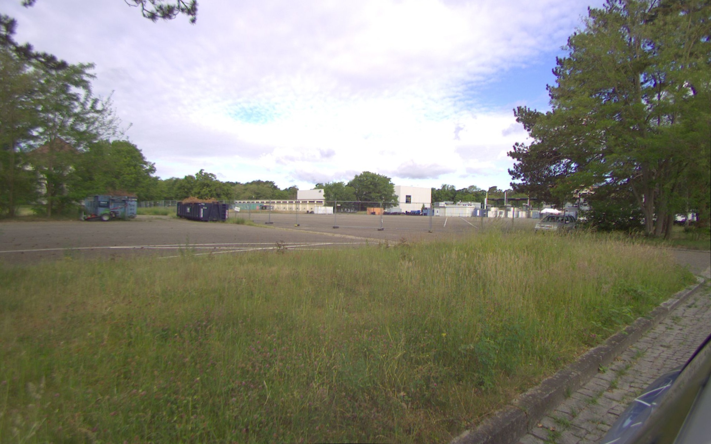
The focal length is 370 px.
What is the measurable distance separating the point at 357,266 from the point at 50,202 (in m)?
24.8

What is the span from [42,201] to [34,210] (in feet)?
2.08

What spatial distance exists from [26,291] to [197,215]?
27916mm

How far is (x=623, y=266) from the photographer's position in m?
6.77

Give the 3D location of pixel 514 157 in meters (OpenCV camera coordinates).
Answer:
(13.68, -4.86, 30.69)

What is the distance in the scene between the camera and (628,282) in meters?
6.36

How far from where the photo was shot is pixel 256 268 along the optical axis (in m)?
6.09

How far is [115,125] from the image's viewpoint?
26541mm

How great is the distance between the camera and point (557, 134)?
92.1ft

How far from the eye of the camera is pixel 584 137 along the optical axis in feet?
76.6

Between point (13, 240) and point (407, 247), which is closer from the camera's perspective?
point (407, 247)

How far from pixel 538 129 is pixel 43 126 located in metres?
31.5

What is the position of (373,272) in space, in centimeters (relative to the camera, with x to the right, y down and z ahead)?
(41, 94, 652)

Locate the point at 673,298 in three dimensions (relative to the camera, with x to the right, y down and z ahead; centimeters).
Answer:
(594, 143, 677)

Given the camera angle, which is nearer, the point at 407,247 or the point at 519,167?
the point at 407,247

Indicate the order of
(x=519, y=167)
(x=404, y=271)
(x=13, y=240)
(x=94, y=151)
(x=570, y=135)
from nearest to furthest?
(x=404, y=271)
(x=13, y=240)
(x=94, y=151)
(x=570, y=135)
(x=519, y=167)

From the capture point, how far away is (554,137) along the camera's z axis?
25.1 metres

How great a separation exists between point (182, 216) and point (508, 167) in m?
29.8

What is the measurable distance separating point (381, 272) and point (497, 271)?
1.98 m

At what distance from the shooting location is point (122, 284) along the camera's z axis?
5.06m

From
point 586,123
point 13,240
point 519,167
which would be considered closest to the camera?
point 13,240

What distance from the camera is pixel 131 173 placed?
67865 mm
